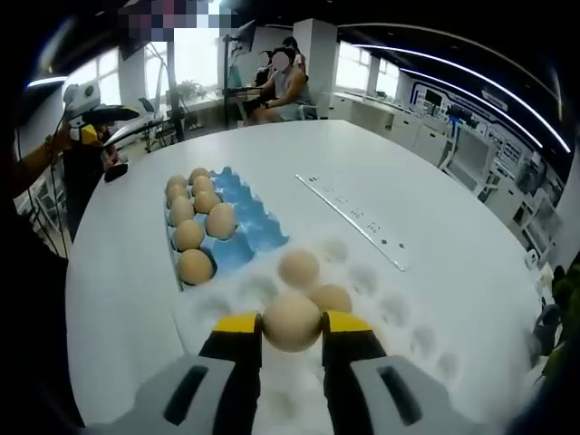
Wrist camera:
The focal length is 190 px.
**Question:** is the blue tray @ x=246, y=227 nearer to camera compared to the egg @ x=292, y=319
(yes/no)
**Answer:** No.

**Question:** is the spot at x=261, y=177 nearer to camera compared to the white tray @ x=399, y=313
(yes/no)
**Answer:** No.

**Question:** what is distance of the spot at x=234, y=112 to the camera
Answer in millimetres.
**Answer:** About 1851 millimetres.

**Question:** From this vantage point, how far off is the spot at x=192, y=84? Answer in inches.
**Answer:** About 82.6 inches.

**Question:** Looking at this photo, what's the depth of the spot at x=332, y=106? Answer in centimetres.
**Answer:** About 287.6 centimetres.

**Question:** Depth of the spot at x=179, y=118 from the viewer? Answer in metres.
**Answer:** About 0.671 metres.

